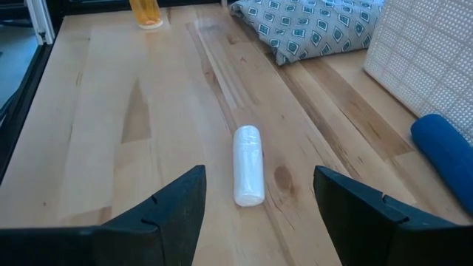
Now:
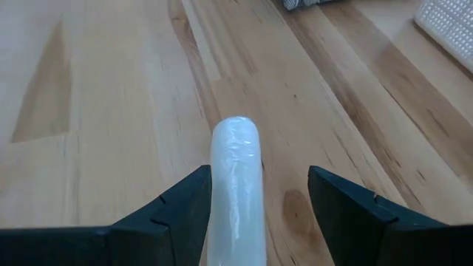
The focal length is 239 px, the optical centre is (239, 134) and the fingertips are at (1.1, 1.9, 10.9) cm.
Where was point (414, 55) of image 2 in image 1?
[362, 90]
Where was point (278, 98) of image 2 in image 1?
[272, 118]
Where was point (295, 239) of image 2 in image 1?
[282, 191]
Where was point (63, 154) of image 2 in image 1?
[150, 148]
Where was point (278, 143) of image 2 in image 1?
[272, 143]
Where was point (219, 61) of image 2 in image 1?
[235, 98]
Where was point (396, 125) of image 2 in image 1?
[346, 131]
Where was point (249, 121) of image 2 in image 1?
[254, 127]
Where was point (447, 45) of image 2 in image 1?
[382, 83]
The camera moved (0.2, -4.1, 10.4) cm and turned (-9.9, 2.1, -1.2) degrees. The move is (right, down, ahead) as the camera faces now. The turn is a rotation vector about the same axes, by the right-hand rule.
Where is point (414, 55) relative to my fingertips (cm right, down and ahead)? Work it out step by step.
Same point in image 1: (362, 90)
Lens distortion: small
With the camera's turn undone = (362, 90) rotated by (9.9, -2.1, 1.2) degrees = (358, 49)
Disparity in x = 358 − 414 = -56 px
Pixels from centre = 358 − 239 = 119 px
Depth = (focal length × move right − pixels from centre × move ahead) / disparity = (239 × 0.2 − 119 × 10.4) / (-56) = (47.8 − 1237.6) / (-56) = -1189.8 / (-56) = 21.2 cm
Right of the camera ≈ 15.8 cm
Down from the camera ≈ -7.1 cm
From the fingertips = (right, down, depth) − fingertips = (15.8, -7.1, 21.2) − (1.1, 1.9, 10.9) = (14.7, -9.0, 10.3) cm
Between the fingers? no
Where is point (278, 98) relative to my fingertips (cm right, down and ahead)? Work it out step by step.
Same point in image 1: (272, 118)
Lens distortion: small
With the camera's turn undone = (272, 118) rotated by (9.9, -2.1, 1.2) degrees = (265, 76)
Disparity in y = 76 − 98 = -22 px
Pixels from centre = 76 − 134 = -58 px
Depth = (focal length × move down − pixels from centre × move ahead) / disparity = (239 × (-4.1) − (-58) × 10.4) / (-22) = (-979.9 − (-603.2)) / (-22) = -376.7 / (-22) = 17.1 cm
Right of the camera = (x − centre x) × depth / focal length = (278 − 239) × 17.1 / 239 = 2.8 cm
Down from the camera = (y − centre y) × depth / focal length = (98 − 134) × 17.1 / 239 = -2.6 cm
From the fingertips = (right, down, depth) − fingertips = (2.8, -2.6, 17.1) − (1.1, 1.9, 10.9) = (1.7, -4.5, 6.2) cm
Between the fingers? no
